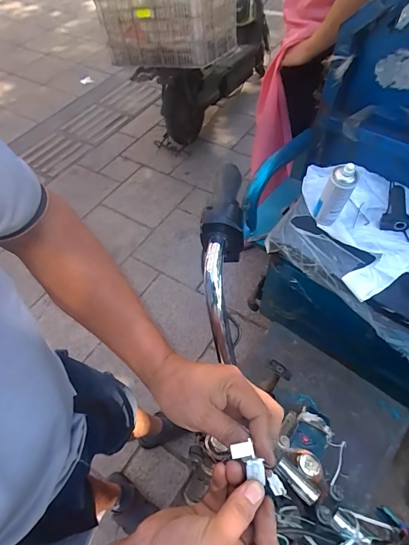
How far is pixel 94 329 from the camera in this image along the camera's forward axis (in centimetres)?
38.4

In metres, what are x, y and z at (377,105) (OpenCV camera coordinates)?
(0.449, -0.433, 0.903)

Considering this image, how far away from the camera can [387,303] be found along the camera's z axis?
0.815 metres

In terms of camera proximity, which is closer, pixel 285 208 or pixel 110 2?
pixel 285 208

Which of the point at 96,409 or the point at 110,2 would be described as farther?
the point at 110,2

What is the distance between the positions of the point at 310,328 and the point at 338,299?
0.216 meters

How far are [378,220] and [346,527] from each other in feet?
2.463

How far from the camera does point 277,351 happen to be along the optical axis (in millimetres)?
1144

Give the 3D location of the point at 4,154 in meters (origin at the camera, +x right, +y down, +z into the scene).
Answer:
(-0.189, -0.111, 0.322)

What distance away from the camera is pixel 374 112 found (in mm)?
915

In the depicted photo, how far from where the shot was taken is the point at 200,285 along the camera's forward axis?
1.634m

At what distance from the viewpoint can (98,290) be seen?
1.232 feet

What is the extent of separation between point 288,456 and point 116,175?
1.903 m

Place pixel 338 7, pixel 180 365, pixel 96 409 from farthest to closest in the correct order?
1. pixel 338 7
2. pixel 96 409
3. pixel 180 365

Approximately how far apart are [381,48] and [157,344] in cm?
87.6

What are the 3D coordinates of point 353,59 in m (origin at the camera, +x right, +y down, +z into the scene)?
(0.362, -0.516, 0.844)

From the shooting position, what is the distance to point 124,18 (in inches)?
62.19

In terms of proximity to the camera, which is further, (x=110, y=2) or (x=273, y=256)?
(x=110, y=2)

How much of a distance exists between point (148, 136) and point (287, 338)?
161.1 centimetres

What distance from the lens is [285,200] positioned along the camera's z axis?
1.098m

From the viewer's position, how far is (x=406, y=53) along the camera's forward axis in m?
0.791

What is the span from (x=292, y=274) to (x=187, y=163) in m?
1.340

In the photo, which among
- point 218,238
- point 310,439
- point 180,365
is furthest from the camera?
point 310,439
